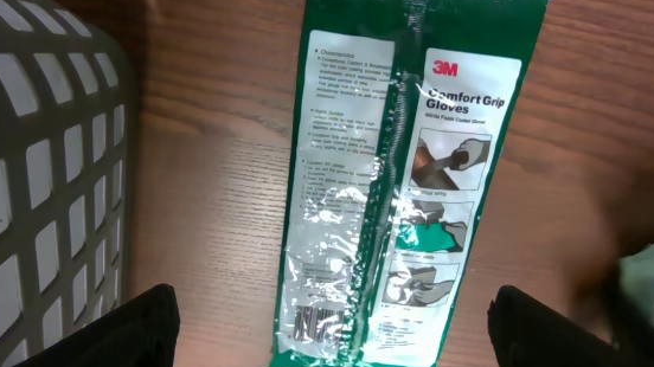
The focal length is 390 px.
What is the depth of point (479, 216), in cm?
27.3
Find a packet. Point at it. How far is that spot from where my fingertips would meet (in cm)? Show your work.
Where the fingertips would meet: pixel (325, 307), depth ≈ 9.5 cm
Packet: pixel (421, 30), depth ≈ 22.5 cm
Ahead = object depth − fingertip depth = 22.5 − 9.5 = 13.0 cm
Right of the fingertips ≈ 5.5 cm
Down from the fingertips ≈ -11.7 cm
Straight-line distance = √(ahead² + right² + down²) = √(13.0² + 5.5² + (-11.7)²) = 18.3 cm
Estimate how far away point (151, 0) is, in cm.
22.5
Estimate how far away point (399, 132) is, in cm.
24.1
